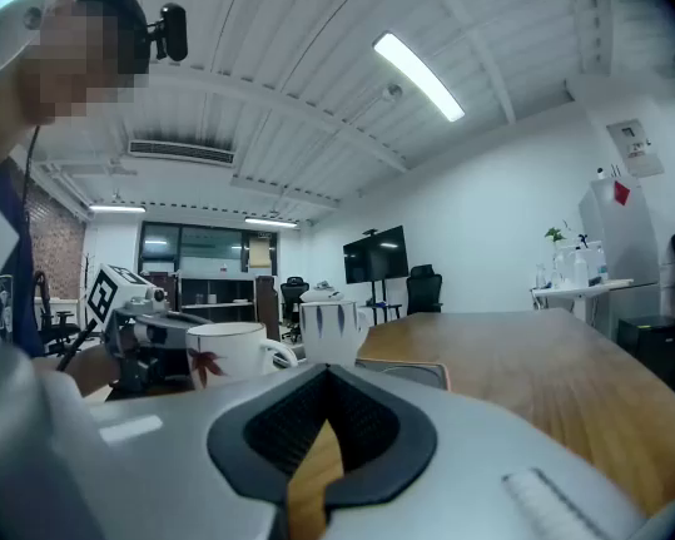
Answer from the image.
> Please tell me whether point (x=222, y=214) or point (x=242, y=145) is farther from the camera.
point (x=222, y=214)
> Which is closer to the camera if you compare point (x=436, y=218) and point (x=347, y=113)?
point (x=347, y=113)
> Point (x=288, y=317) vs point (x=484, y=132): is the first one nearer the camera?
no
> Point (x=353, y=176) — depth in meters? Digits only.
3.24
